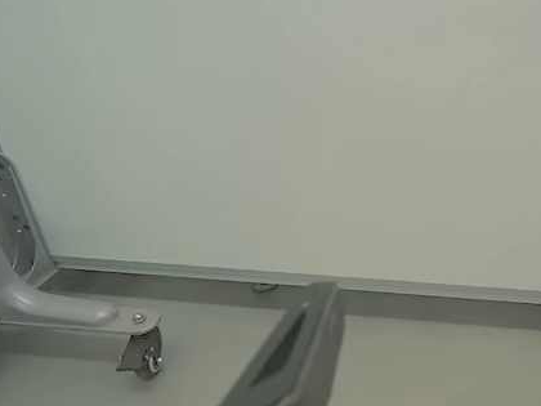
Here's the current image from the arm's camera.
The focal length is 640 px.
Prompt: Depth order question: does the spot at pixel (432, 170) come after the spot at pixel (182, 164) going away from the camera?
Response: no

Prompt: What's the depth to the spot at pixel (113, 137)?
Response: approx. 89.4 cm

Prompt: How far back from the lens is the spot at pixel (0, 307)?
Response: approx. 91.1 cm

